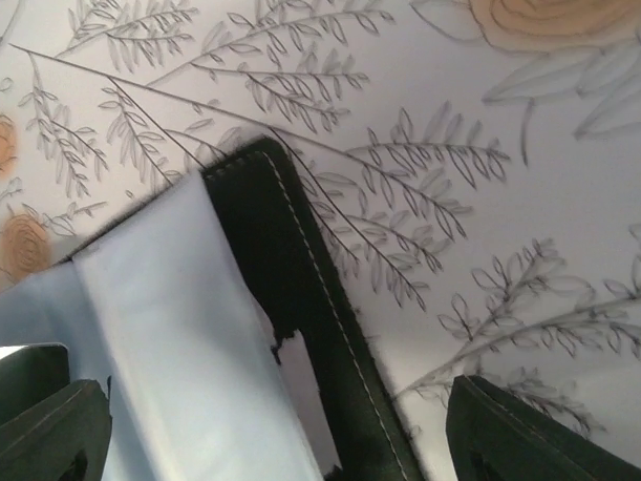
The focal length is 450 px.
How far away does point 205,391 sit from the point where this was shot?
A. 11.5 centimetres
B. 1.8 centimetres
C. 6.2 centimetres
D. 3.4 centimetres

A.

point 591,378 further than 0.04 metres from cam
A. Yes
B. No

A.

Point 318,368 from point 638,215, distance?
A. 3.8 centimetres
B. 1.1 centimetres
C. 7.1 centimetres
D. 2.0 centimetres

C.

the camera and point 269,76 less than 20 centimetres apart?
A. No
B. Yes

B.

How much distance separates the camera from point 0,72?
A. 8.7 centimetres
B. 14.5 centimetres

B.

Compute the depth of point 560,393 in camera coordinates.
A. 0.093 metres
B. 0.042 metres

A.

